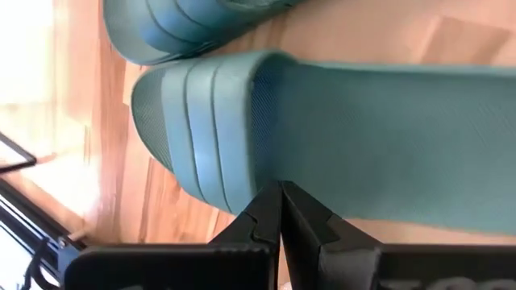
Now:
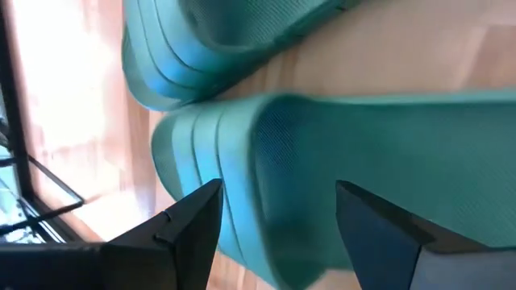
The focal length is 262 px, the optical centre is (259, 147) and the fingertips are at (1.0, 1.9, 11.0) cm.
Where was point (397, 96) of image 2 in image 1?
[368, 64]
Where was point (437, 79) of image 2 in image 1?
[400, 54]
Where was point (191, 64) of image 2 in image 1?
[191, 15]
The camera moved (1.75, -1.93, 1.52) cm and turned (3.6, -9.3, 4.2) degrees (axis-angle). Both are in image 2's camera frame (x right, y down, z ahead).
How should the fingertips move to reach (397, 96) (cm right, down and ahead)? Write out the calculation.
Match in image 1: (368, 64)
Lens distortion: small
Without the rotation = (368, 64) rotated by (-3.6, 9.3, -4.2) degrees = (413, 66)
Parallax in y = 66 - 96 = -30 px
Pixels from centre = 66 - 147 = -81 px
Depth = (focal length × move down - pixels from centre × move ahead) / parallax = (262 × (-1.93) - (-81) × 1.52) / (-30) = (-505.66 - (-123.12)) / (-30) = -382.54 / (-30) = 12.8 cm
Right of the camera = (x - centre x) × depth / focal length = (397 - 259) × 12.8 / 262 = 6.7 cm
Down from the camera = (y - centre y) × depth / focal length = (96 - 147) × 12.8 / 262 = -2.5 cm
Offset = (right, down, depth) - fingertips = (6.7, -2.5, 12.8) - (1.0, 1.9, 11.0) = (5.7, -4.4, 1.8) cm
Between the fingers? no
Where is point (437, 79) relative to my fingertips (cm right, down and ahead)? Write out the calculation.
Match in image 1: (400, 54)
Lens distortion: small
Without the rotation = (400, 54) rotated by (-3.6, 9.3, -4.2) degrees = (449, 51)
Parallax in y = 51 - 79 = -28 px
Pixels from centre = 51 - 147 = -96 px
Depth = (focal length × move down - pixels from centre × move ahead) / parallax = (262 × (-1.93) - (-96) × 1.52) / (-28) = (-505.66 - (-145.92)) / (-28) = -359.74 / (-28) = 12.8 cm
Right of the camera = (x - centre x) × depth / focal length = (437 - 259) × 12.8 / 262 = 8.7 cm
Down from the camera = (y - centre y) × depth / focal length = (79 - 147) × 12.8 / 262 = -3.3 cm
Offset = (right, down, depth) - fingertips = (8.7, -3.3, 12.8) - (1.0, 1.9, 11.0) = (7.7, -5.2, 1.8) cm
Between the fingers? no
